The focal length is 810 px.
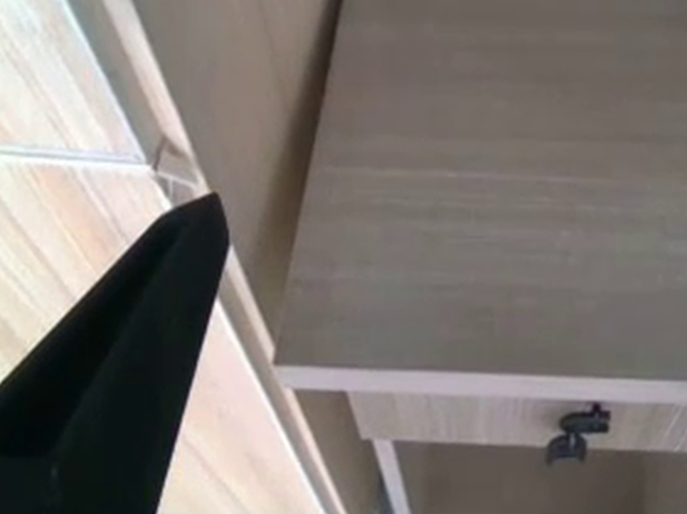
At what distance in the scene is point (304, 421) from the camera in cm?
61.4

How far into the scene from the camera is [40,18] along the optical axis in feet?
0.98

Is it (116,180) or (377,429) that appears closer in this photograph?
(116,180)

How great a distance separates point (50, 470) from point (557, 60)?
0.49 meters

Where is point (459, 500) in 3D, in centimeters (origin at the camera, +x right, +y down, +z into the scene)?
(13.6, 28.8, 95.4)

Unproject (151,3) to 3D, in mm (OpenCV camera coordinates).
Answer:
(-72, -97, 323)

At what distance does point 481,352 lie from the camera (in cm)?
41.4

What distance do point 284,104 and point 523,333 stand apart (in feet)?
0.69

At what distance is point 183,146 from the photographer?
1.226 ft

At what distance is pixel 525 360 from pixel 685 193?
0.483 feet

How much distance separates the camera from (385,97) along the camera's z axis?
1.698ft

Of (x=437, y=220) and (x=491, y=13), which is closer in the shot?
(x=437, y=220)

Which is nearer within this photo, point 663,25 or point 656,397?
point 656,397

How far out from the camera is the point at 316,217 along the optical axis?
0.47 metres

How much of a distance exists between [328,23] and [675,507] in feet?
1.84

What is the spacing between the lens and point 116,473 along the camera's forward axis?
0.10 meters

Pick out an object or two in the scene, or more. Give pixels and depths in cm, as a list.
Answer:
- counter [533,114]: 49.9 cm

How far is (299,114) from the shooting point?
1.771 ft
